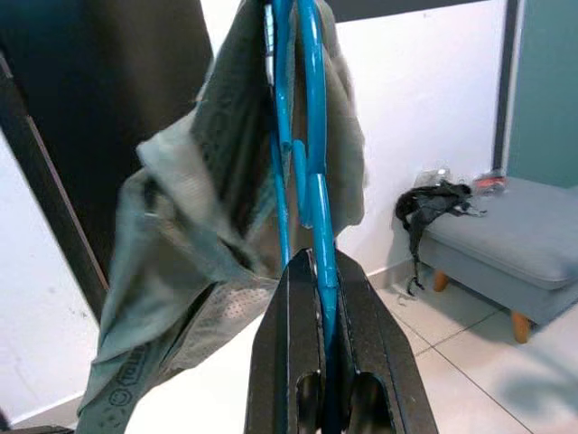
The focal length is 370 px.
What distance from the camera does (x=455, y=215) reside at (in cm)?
113.9

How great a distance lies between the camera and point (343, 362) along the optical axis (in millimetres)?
70

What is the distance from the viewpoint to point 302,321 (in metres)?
0.072

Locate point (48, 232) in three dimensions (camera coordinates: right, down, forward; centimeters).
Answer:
(-60.9, 5.3, 92.2)

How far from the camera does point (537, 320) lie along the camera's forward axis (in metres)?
0.969

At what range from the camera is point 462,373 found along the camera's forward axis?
1.009m

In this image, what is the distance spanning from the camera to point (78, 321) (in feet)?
3.281

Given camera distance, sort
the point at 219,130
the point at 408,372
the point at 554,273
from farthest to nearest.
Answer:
the point at 554,273 → the point at 219,130 → the point at 408,372

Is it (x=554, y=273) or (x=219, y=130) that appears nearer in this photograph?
(x=219, y=130)

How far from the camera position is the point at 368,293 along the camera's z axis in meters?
0.081

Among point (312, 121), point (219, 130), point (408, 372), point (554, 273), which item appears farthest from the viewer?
point (554, 273)

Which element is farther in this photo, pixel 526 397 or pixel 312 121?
pixel 526 397

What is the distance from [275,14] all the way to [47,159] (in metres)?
0.964

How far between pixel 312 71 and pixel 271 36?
0.055m

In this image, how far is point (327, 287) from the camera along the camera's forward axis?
79 mm

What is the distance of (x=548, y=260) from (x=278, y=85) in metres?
1.020

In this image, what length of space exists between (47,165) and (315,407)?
1033 millimetres

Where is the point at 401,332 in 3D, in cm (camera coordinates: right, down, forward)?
(2.3, 2.4, 7.4)

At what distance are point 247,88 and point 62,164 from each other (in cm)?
94.5

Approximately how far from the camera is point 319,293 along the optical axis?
0.080 m

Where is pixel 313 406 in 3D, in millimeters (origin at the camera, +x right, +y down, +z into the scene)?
(5, 35, 65)

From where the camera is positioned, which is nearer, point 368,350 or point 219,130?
point 368,350

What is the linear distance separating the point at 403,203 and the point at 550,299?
0.496 meters
